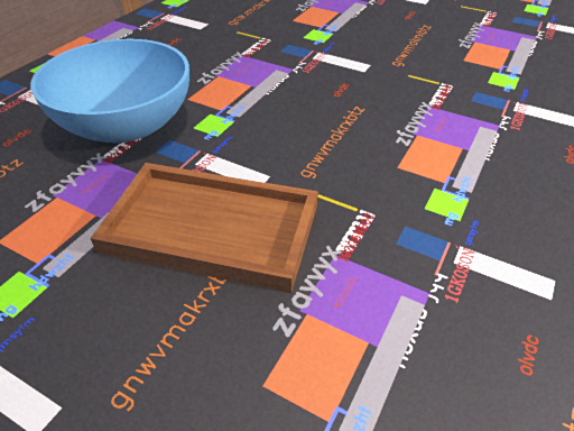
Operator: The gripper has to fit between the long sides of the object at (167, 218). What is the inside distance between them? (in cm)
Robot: 6.3 cm
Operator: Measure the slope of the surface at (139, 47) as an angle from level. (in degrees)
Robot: 82°
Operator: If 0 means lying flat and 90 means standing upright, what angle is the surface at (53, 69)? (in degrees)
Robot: 81°
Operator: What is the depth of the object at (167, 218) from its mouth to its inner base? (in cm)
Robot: 0.8 cm
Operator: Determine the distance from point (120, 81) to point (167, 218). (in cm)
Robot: 16.6 cm
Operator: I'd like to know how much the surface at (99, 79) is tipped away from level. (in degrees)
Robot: 53°
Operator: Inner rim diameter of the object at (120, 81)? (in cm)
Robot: 10.8 cm
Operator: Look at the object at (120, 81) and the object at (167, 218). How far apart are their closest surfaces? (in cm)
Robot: 2.4 cm
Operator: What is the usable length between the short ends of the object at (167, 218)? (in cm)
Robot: 11.2 cm
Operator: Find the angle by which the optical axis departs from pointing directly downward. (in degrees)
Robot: 45°
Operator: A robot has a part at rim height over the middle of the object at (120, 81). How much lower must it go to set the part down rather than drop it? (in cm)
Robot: 4.6 cm
